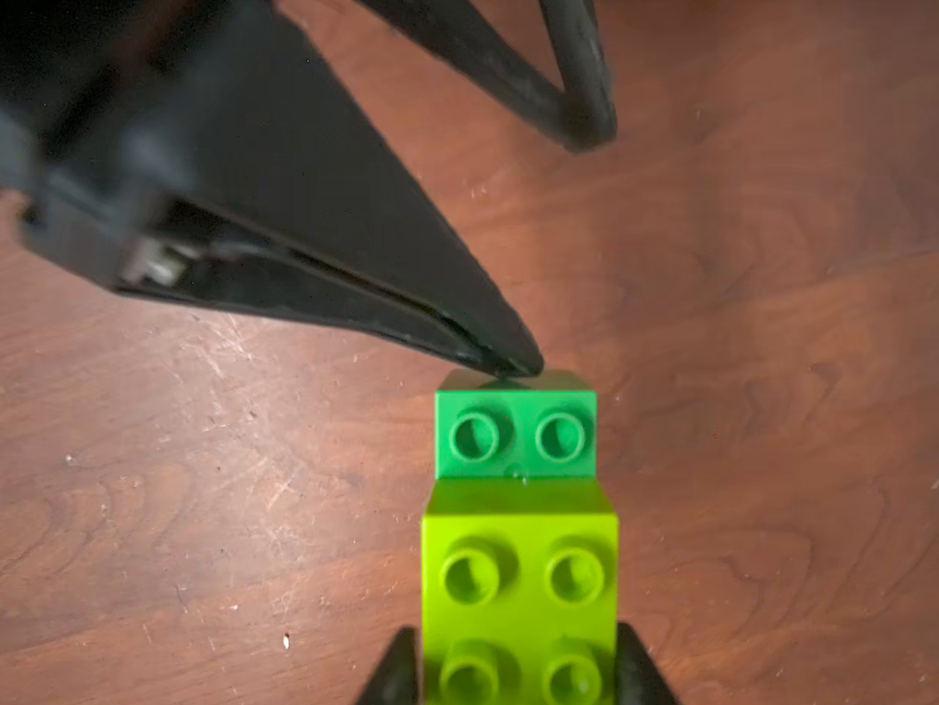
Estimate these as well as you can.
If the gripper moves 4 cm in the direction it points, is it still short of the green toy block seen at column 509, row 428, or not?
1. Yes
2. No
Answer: 2
